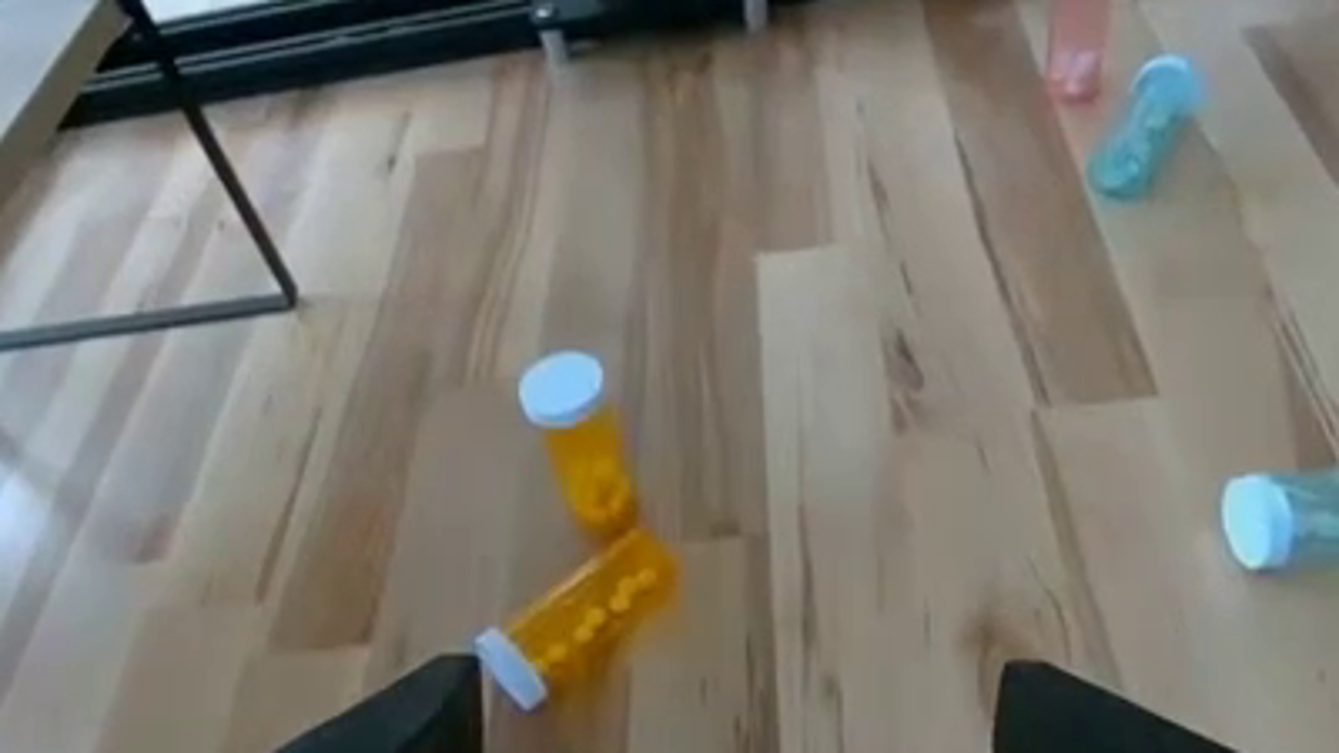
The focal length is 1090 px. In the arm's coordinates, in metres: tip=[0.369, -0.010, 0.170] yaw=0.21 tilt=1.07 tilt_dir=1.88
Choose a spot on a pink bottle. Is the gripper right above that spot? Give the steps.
Pink bottle: at (1076, 11)
Going straight down, the gripper lands: below the image
Error right in the image ≈ 0.140 m
Error up in the image ≈ 0.401 m
Image right, in the arm's axes = (cos(yaw), sin(yaw)) = (cos(0.21), sin(0.21)) = (0.978, 0.208)
Image up, in the arm's axes = (-sin(yaw), cos(yaw)) = (-0.208, 0.978)
Move = error right * image right + error up * image up = 0.140 * (0.978, 0.208) + 0.401 * (-0.208, 0.978) = (0.054, 0.421) m
Goal = tip + move = (0.369, -0.010) + (0.054, 0.421) = (0.423, 0.411) m
Length of the move = sqrt(0.054^2 + 0.421^2) = 0.424 m
Lined up (within 0.02 m)? 0.424 >= 0.02, so no
